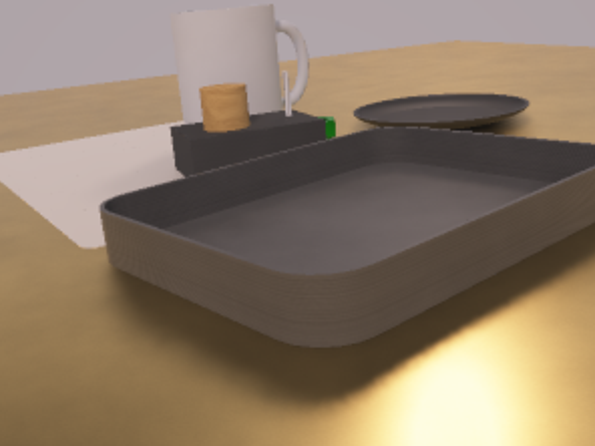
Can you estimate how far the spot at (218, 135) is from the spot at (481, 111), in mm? 270 millimeters
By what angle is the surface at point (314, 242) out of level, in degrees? 0 degrees
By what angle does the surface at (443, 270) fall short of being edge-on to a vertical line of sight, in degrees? 0 degrees
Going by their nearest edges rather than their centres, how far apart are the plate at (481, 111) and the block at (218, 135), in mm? 72 millimeters
